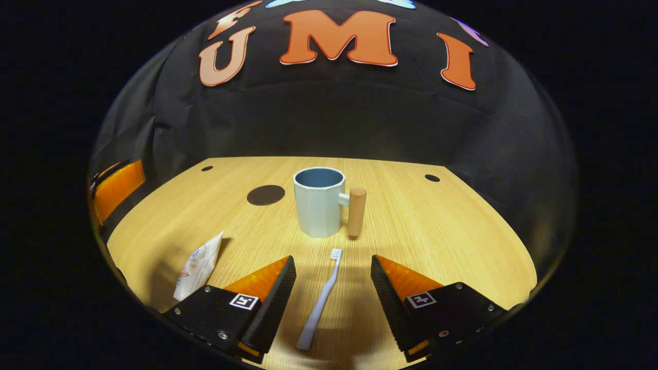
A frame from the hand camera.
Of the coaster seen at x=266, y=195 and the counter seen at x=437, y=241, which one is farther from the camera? the coaster
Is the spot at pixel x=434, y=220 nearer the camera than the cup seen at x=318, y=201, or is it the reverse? the cup seen at x=318, y=201
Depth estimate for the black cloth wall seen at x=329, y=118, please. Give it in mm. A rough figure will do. 476 mm
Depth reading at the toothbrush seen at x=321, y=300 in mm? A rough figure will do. 146 mm
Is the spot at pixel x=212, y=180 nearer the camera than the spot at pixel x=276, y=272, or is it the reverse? the spot at pixel x=276, y=272
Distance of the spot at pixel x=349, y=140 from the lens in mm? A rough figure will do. 520 mm
